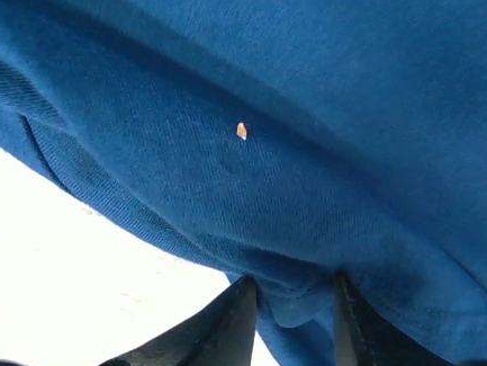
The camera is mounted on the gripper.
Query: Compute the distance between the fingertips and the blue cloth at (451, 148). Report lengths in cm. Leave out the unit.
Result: 6.8
